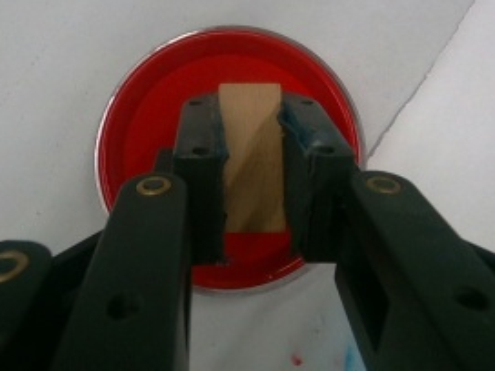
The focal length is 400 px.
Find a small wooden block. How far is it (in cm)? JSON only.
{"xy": [250, 102], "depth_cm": 9.9}
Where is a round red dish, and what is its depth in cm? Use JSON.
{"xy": [226, 55], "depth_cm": 11.9}
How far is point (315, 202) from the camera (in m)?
0.082
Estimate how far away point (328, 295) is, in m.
0.120
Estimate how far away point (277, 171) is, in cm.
10.0
